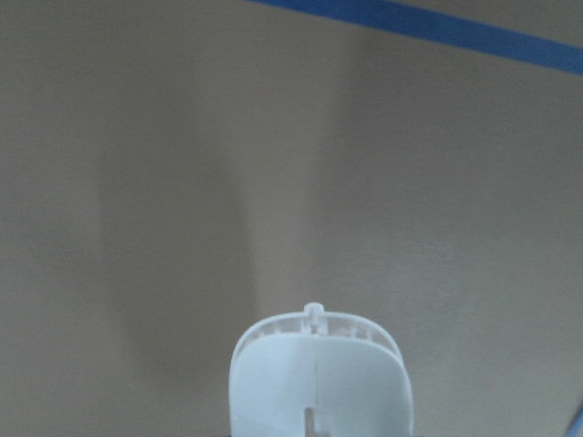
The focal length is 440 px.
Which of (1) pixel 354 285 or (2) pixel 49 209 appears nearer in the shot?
(2) pixel 49 209

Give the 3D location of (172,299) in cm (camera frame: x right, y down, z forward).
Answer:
(-5.3, 3.6, 19.6)

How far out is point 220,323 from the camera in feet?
0.678

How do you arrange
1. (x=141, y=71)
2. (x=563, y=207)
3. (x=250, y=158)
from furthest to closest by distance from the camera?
(x=563, y=207) → (x=250, y=158) → (x=141, y=71)

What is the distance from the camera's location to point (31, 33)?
0.147 m

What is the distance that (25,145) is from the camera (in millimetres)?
160

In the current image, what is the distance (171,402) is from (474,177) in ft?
0.593

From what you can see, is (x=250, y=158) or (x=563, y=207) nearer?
(x=250, y=158)

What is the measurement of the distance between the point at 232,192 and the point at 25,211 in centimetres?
7.9

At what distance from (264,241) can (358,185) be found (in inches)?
1.88

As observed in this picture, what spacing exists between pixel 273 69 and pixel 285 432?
12.7 cm

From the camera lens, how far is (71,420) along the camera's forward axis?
0.693 feet

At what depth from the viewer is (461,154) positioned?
0.199 meters

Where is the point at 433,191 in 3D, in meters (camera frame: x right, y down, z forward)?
(0.065, -0.012, 0.204)

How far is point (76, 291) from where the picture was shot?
185 millimetres

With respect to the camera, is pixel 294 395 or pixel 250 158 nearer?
pixel 294 395

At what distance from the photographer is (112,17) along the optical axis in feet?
0.494

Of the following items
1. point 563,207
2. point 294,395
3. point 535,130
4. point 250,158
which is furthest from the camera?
point 563,207

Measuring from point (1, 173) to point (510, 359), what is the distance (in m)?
0.267

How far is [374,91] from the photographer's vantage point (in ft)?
0.591

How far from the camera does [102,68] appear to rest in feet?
0.512

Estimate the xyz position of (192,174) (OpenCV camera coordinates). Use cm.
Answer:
(-4.0, -1.7, 17.7)

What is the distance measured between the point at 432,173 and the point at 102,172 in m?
0.139
